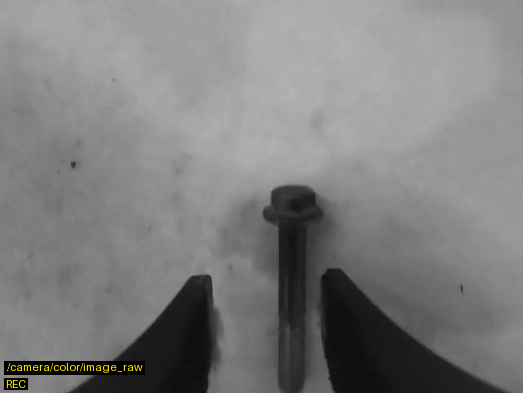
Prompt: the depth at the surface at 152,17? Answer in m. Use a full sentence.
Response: The depth at the surface at 152,17 is 0.141 m.

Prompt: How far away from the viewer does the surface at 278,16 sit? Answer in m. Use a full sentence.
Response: The estimated depth of the surface at 278,16 from the camera is 0.136 m.

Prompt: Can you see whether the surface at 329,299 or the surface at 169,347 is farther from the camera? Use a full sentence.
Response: Between the surface at 329,299 and the surface at 169,347, the greater distance from the camera belongs to the surface at 329,299.

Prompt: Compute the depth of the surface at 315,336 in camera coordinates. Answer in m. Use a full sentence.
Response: Seen from the camera, the surface at 315,336 lies at a depth of 0.149 m.

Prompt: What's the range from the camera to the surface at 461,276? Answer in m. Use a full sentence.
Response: The surface at 461,276 appears at a camera distance of 0.144 m.

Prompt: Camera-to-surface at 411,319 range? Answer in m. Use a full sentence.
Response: The z-distance from the camera to the surface at 411,319 is 0.149 m.

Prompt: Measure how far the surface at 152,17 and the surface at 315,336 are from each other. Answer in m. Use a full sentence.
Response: From the surface at 152,17 to the surface at 315,336 it is 0.128 m.

